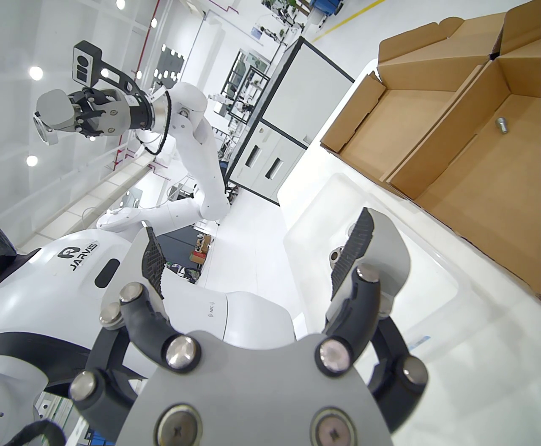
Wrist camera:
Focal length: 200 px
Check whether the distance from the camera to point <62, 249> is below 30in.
Yes
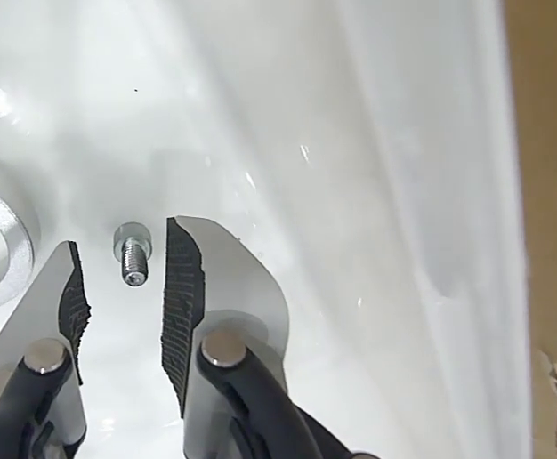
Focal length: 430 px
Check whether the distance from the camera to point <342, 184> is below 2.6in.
No
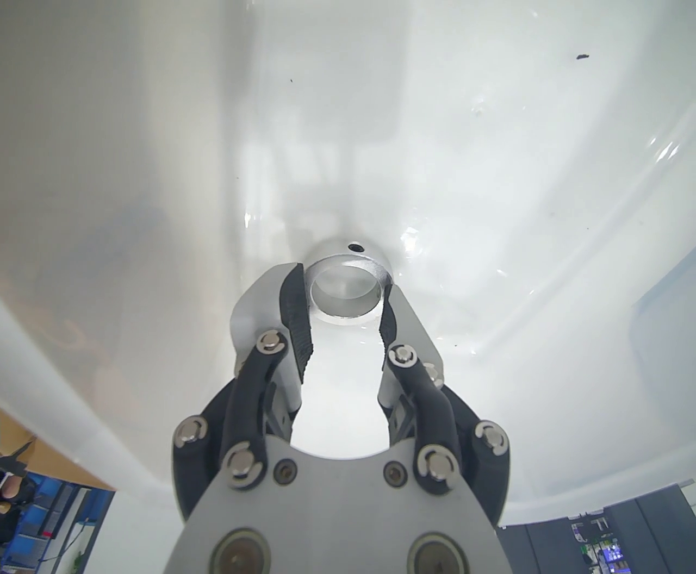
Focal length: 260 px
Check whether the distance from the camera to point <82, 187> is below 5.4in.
Yes
